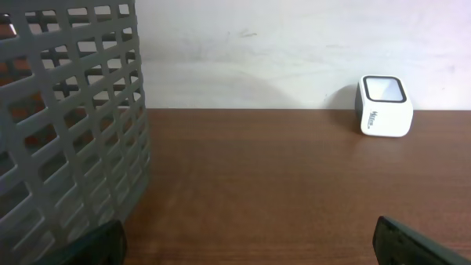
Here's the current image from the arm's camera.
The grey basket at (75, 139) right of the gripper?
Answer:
no
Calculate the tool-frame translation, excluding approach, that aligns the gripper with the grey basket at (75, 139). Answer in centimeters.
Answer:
left by 14.9, down by 2.0
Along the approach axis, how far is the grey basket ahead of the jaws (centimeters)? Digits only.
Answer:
12.2
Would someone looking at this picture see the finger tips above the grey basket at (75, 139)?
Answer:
no
